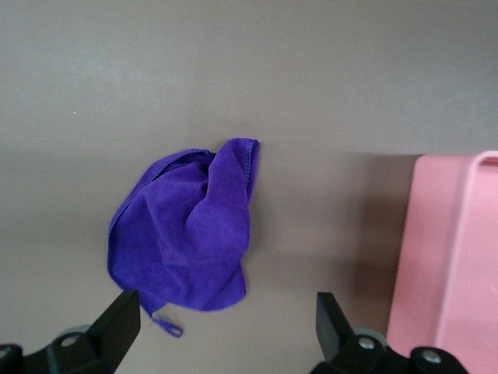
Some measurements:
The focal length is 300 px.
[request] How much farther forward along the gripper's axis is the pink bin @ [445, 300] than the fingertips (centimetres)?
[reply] 7.9 cm
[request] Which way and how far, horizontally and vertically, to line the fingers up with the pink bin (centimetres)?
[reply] right: 17.4 cm, down: 4.4 cm
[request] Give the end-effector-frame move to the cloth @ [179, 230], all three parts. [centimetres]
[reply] left: 5.9 cm, up: 0.2 cm, forward: 13.8 cm
